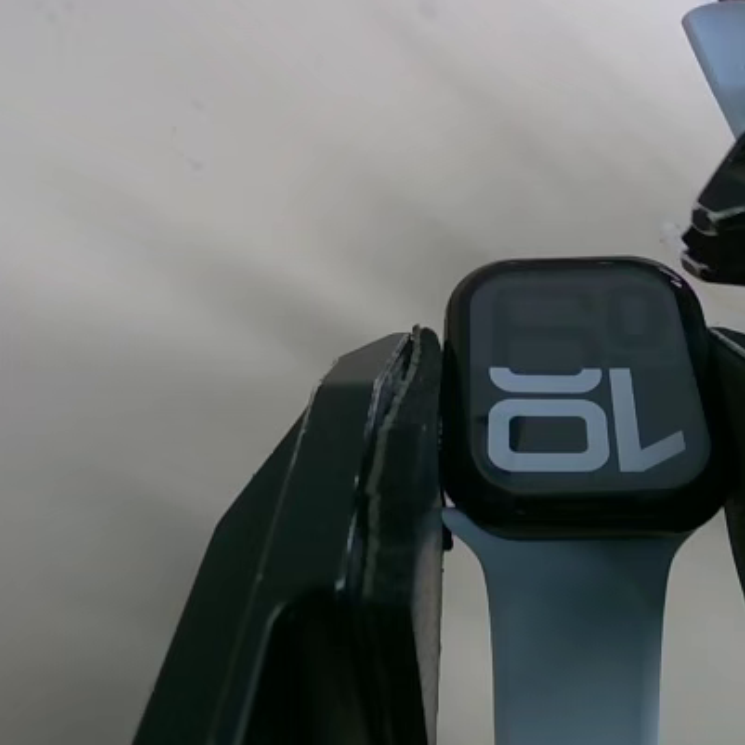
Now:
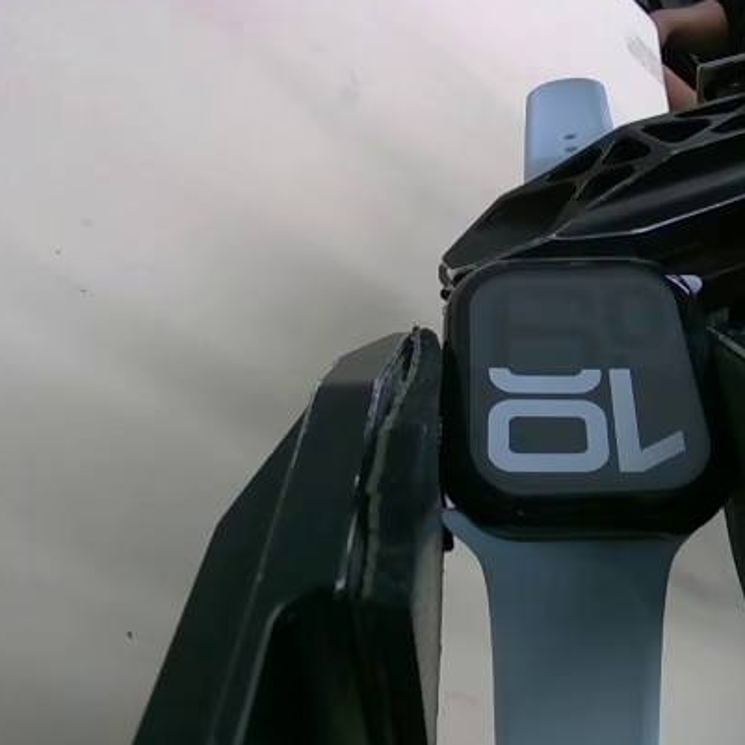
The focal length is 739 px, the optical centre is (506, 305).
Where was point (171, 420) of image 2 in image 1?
[366, 336]
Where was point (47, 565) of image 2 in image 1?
hidden
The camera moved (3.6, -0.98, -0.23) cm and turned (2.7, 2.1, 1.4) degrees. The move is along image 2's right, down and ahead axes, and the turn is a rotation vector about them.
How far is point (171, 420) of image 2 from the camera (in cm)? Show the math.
In image 1: (366, 336)
Lens distortion: small
Corrected for the turn = (366, 336) rotated by (-2.7, -2.1, -1.4) degrees = (338, 375)
Parallax in x = 338 - 171 = 167 px
Pixels from centre = 338 - 506 = -168 px
Depth = (focal length * move right - pixels from centre * move ahead) / parallax = (739 * 3.6 - (-168) * (-0.23)) / 167 = (2660.4 - 38.64) / 167 = 2621.76 / 167 = 15.7 cm
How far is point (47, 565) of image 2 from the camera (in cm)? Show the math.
In image 1: hidden, so can't triangulate
Estimated depth ≈ 12.6 cm
